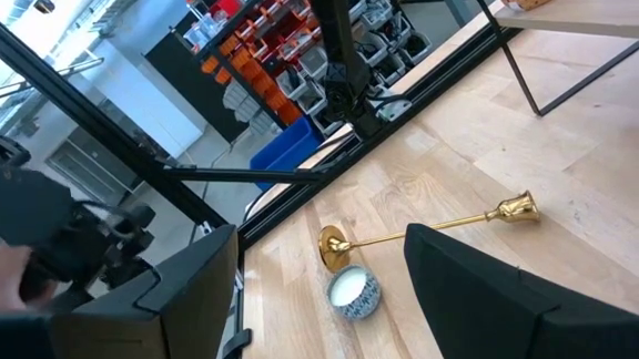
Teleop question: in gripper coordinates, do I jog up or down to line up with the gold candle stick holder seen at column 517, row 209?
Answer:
Down.
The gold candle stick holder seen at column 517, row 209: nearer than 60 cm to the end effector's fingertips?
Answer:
Yes.
